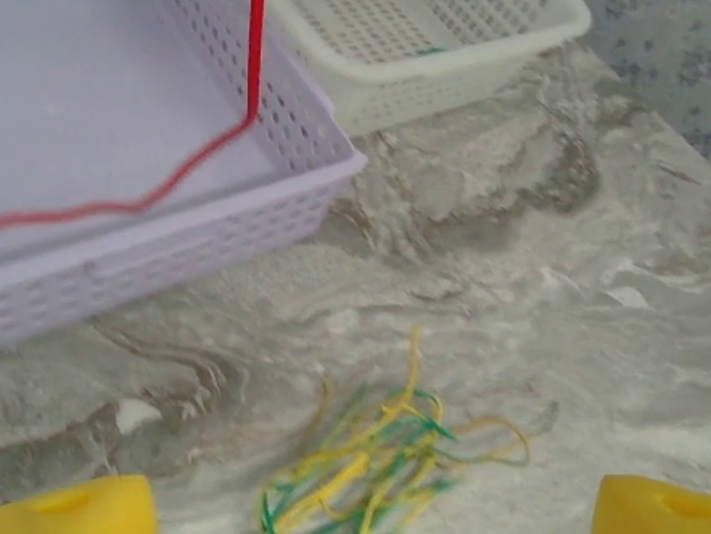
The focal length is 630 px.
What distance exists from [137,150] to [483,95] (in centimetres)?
29.7

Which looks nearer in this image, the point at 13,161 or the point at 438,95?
the point at 13,161

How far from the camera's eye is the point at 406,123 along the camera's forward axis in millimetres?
519

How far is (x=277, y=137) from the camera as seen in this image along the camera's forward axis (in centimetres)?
42.9

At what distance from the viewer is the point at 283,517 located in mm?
314

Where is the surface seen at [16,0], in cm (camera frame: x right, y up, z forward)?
(-24.8, 19.5, 46.4)

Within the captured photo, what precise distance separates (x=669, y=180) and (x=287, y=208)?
400 millimetres

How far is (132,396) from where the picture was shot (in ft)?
1.09

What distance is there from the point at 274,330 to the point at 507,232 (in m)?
0.20

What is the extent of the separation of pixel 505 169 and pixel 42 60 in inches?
14.07

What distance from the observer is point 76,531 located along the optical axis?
73mm

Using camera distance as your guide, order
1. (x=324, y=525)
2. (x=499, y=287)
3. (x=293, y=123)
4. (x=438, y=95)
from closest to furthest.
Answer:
(x=324, y=525) → (x=293, y=123) → (x=499, y=287) → (x=438, y=95)

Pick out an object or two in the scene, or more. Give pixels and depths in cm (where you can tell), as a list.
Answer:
- red cable (86,209)
- purple basket (102,266): 30.2 cm
- table (615,291): 47.9 cm
- white basket (422,66): 39.0 cm

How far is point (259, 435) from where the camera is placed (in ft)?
1.11

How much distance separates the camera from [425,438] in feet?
1.19

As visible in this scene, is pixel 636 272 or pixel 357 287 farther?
pixel 636 272

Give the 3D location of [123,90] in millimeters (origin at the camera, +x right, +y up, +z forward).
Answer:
(-163, 123, 445)

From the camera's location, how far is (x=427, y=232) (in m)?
0.46
